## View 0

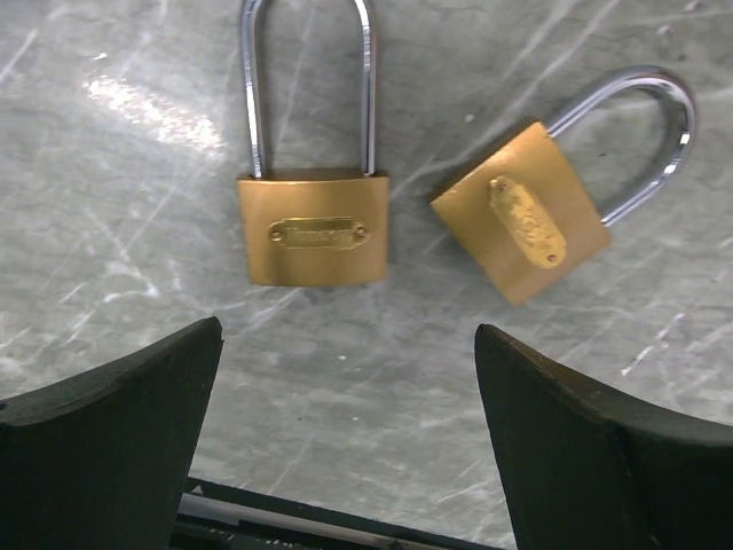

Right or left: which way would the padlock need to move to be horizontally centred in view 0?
left
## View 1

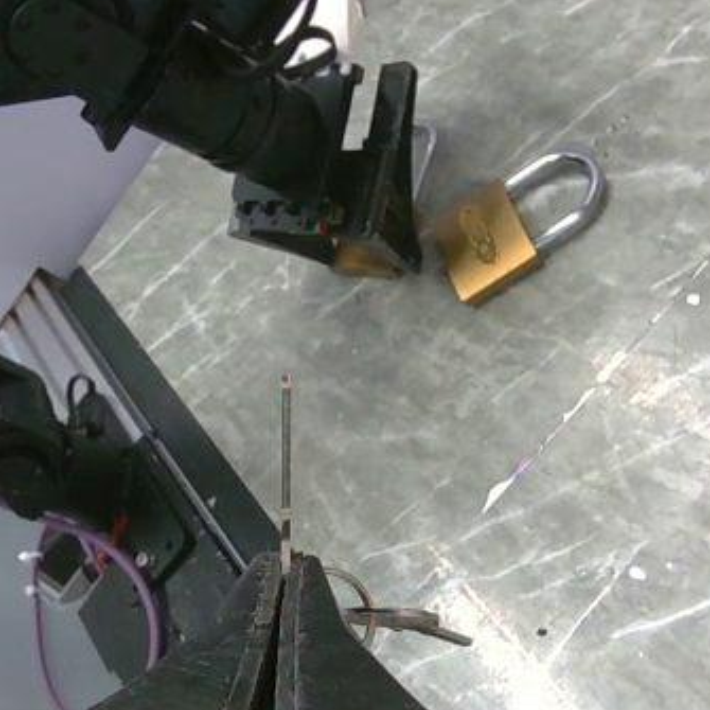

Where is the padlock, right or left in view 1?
right
